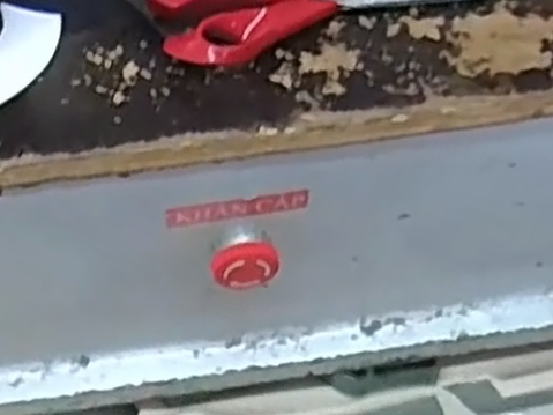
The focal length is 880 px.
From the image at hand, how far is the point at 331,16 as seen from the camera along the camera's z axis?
498 millimetres

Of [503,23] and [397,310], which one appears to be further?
[397,310]

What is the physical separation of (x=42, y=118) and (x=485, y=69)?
0.230 metres

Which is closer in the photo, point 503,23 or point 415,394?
point 503,23

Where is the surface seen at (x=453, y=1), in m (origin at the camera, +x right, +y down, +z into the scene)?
(0.097, -0.113, 0.512)

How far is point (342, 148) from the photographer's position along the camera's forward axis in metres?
0.467

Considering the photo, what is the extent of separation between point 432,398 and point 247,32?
0.322 metres

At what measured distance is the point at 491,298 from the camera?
2.085ft

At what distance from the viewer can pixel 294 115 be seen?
0.453 meters

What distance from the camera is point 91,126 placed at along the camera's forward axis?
1.447 feet

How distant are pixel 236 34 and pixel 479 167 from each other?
15.4 centimetres

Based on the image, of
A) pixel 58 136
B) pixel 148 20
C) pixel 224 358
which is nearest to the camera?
pixel 58 136

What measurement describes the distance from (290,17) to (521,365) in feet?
1.093

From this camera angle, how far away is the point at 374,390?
654 millimetres

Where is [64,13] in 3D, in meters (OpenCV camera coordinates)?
(-0.120, -0.109, 0.497)

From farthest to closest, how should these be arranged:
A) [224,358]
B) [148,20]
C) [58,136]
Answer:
[224,358]
[148,20]
[58,136]

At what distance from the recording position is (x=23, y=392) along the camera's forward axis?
0.588 meters

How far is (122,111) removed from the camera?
452 mm

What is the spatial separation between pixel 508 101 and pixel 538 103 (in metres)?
0.017

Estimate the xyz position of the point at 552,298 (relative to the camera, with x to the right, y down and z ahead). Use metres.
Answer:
(0.193, 0.065, 0.645)

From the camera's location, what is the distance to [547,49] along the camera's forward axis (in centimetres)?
48.8

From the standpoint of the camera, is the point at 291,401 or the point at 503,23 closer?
the point at 503,23

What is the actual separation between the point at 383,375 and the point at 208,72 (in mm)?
296
